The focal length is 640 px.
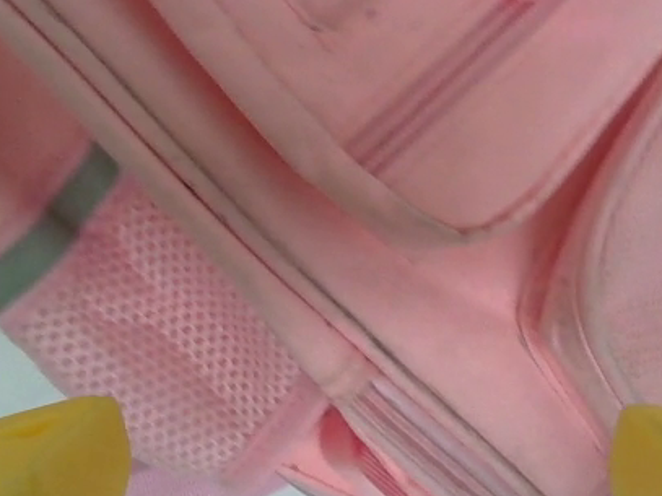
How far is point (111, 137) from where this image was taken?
0.131m

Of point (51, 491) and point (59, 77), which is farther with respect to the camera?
point (59, 77)

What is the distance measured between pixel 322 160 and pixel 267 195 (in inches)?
0.57

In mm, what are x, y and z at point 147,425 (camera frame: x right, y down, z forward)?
(-43, 42, 152)

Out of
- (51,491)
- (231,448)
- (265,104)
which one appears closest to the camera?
(51,491)

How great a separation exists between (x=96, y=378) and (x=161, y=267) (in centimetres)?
2.9

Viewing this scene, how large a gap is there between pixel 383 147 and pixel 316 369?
0.051m

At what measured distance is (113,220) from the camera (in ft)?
0.491

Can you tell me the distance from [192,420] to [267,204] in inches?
2.33

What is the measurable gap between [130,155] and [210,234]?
0.90 inches

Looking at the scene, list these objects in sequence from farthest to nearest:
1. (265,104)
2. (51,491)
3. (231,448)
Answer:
(231,448) > (265,104) > (51,491)

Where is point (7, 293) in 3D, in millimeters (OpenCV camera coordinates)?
(-71, 10, 142)

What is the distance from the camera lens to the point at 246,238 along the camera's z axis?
136mm

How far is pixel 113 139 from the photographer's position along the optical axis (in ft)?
0.431

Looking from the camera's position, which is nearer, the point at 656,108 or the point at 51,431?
the point at 51,431

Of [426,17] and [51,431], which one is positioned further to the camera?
[426,17]

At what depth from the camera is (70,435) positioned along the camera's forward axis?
8.1 cm

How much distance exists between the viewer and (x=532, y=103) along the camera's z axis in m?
0.138

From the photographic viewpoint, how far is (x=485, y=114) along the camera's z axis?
135 millimetres

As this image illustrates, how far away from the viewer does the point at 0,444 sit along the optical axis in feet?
0.257

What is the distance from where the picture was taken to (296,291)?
5.43 inches

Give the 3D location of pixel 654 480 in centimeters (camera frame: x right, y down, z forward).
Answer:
(4.3, 3.1, 8.1)
